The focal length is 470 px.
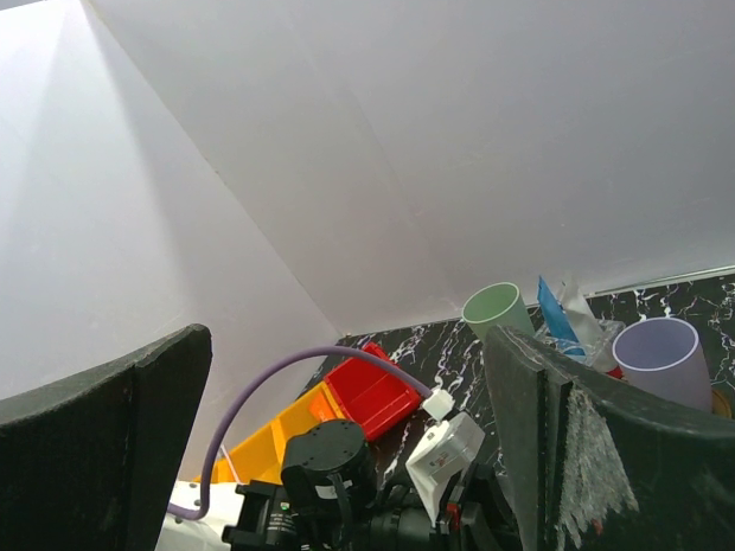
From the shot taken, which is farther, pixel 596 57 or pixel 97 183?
pixel 97 183

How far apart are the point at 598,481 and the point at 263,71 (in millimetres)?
945

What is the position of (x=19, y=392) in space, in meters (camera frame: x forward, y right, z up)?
(0.747, -0.561, -0.189)

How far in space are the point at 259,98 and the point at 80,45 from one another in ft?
1.23

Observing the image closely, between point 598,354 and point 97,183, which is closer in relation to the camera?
point 598,354

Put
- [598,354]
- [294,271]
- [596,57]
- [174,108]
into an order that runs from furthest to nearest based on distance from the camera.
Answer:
[294,271], [174,108], [596,57], [598,354]

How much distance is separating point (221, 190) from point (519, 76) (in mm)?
705

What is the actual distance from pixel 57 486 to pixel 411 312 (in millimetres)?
1012

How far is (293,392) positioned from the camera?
111.7 cm

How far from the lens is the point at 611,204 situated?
72.8 cm

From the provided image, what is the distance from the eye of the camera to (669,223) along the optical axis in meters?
0.70

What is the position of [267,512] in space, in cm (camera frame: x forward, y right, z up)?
(38.6, -8.4, -19.8)

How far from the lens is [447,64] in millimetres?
724

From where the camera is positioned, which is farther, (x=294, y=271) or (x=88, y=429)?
(x=294, y=271)

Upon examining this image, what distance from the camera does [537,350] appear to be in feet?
0.38

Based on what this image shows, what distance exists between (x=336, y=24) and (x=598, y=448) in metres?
0.83

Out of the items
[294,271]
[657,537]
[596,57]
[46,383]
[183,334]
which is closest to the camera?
[657,537]

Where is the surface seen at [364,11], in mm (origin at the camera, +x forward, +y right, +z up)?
(737, -5, 418)

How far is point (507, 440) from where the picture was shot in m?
0.12

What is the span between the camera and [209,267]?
1.03 metres

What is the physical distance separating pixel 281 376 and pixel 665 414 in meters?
1.08

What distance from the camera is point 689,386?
0.44 m

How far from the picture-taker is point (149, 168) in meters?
0.98
